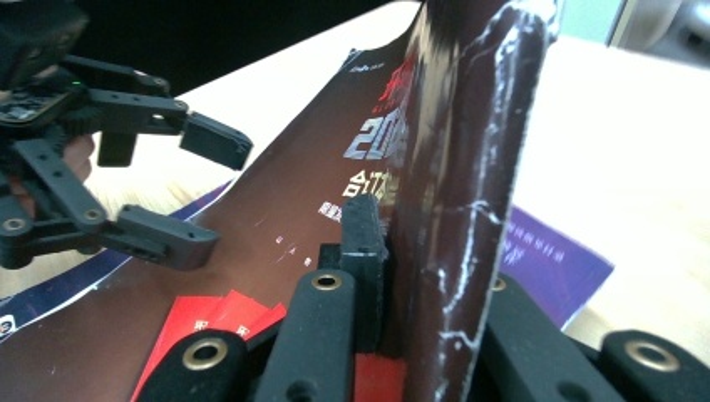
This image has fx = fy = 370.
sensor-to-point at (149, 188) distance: 28.8 centimetres.
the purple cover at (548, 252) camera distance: 17.1 centimetres.
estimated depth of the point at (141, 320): 18.2 centimetres.
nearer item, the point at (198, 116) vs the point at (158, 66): The point at (198, 116).
